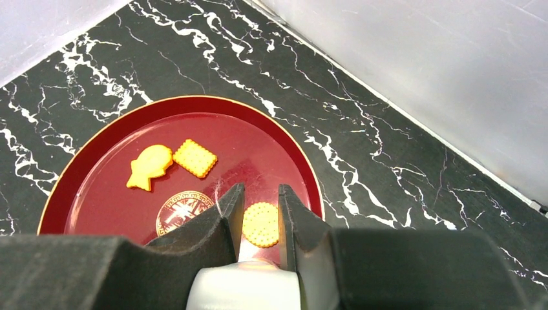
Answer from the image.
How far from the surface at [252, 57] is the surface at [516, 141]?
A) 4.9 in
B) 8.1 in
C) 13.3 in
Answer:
C)
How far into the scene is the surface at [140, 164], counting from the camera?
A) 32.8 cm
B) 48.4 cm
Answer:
A)
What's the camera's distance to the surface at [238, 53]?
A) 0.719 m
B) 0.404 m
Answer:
B)
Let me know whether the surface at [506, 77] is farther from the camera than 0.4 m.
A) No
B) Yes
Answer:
A)
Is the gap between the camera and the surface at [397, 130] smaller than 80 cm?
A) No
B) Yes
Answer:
B)
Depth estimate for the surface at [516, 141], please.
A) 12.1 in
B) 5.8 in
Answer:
A)
